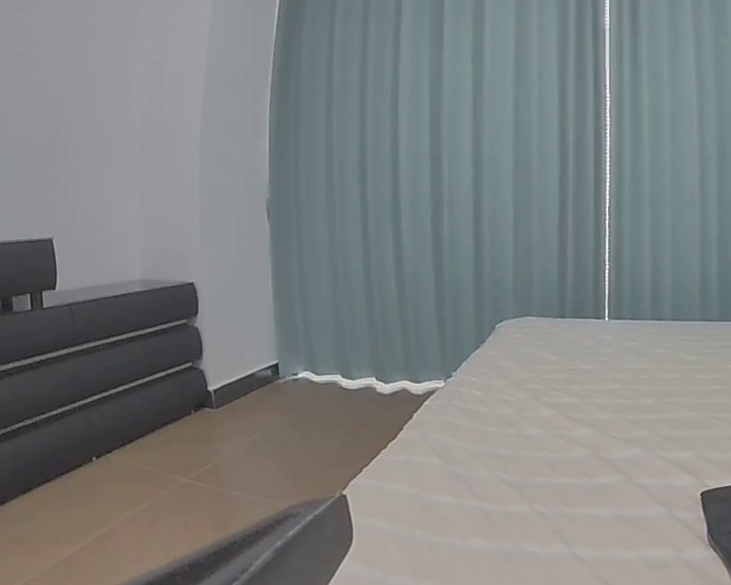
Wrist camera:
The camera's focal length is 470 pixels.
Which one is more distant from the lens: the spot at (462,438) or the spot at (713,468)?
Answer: the spot at (462,438)
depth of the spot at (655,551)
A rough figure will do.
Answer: 0.4 m
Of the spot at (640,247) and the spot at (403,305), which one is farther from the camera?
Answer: the spot at (403,305)
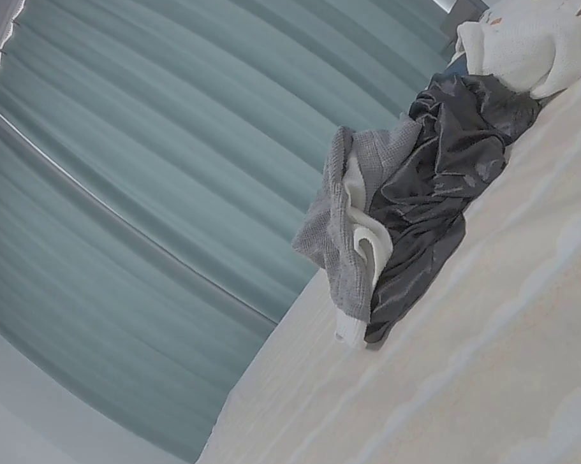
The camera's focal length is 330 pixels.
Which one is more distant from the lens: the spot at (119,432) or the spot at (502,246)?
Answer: the spot at (119,432)
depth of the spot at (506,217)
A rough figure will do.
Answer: 0.2 m
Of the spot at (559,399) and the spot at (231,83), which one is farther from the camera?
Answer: the spot at (231,83)
